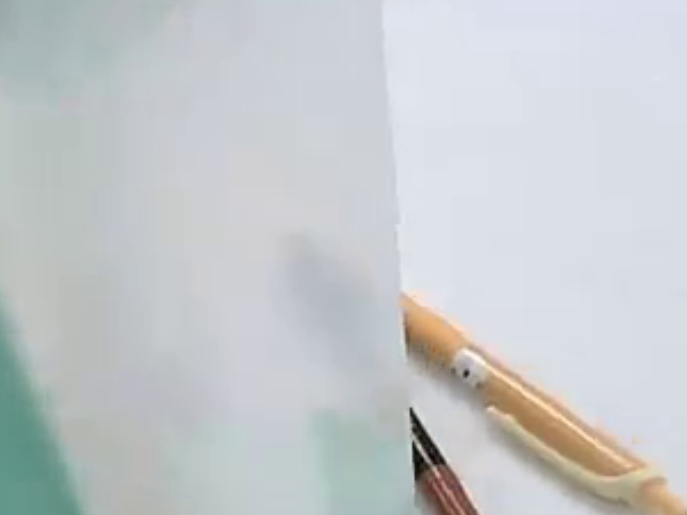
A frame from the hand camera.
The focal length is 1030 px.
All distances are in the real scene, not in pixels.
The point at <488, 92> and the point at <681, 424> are 19.9 cm apart.
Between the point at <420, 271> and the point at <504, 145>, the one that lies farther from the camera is the point at <504, 145>.
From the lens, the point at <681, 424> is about 28.3 cm away.
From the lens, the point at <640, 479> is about 26.8 cm away.
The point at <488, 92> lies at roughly 44.6 cm from the camera.
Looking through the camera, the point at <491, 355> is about 30.8 cm away.
